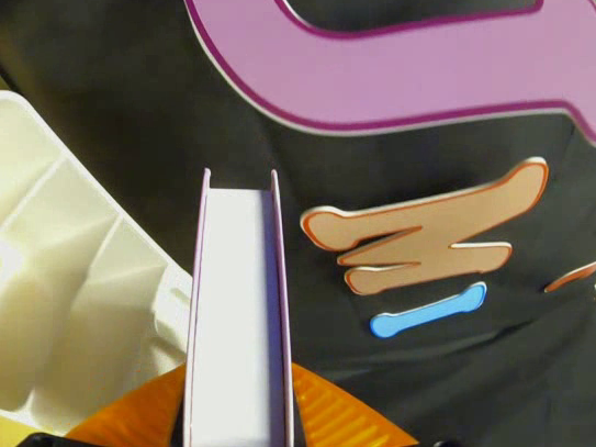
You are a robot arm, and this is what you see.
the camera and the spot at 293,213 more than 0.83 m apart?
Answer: No.
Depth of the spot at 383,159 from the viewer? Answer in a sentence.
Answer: The spot at 383,159 lies at roughly 0.352 m from the camera.
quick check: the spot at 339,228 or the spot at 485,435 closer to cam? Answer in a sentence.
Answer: Looking at the spot at 339,228 and the spot at 485,435, what sits nearer the lens is the spot at 339,228.
